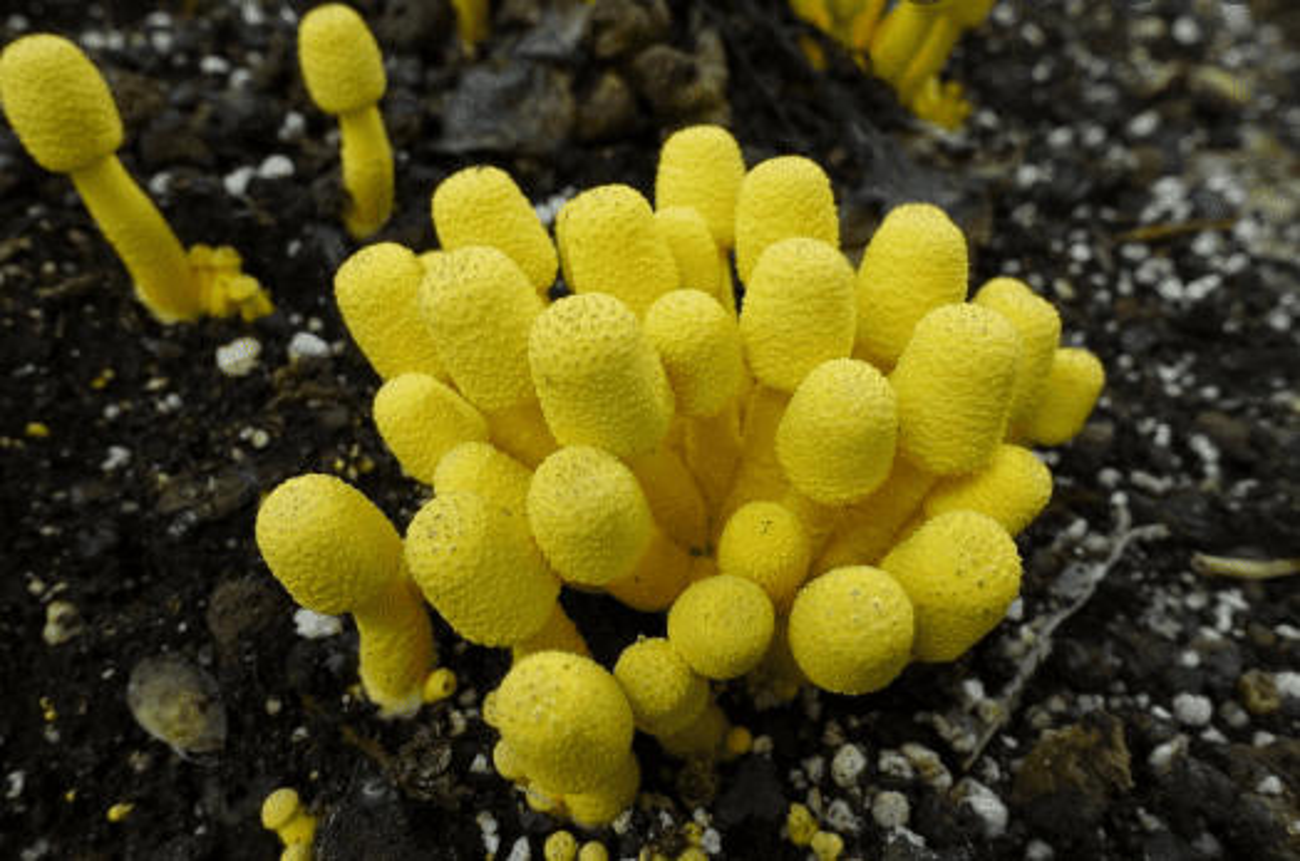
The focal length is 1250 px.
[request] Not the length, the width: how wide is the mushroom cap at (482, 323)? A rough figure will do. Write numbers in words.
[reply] Twelve millimetres.
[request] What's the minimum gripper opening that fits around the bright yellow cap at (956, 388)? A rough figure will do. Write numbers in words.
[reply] Thirteen millimetres.
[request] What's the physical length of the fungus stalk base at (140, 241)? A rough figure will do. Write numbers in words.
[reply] Twenty-nine millimetres.
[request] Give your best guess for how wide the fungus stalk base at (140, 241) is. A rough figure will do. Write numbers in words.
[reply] Nine millimetres.
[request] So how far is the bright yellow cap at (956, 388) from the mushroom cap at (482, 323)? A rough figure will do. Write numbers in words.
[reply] Fifty-three millimetres.
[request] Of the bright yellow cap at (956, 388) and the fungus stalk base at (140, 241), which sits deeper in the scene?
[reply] The fungus stalk base.
